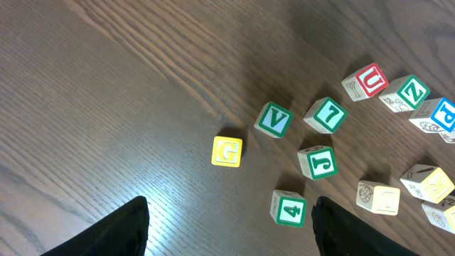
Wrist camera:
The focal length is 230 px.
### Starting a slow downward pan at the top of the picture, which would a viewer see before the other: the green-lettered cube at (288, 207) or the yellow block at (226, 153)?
the yellow block

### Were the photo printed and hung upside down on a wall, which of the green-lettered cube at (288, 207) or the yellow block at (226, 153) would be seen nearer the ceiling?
the green-lettered cube

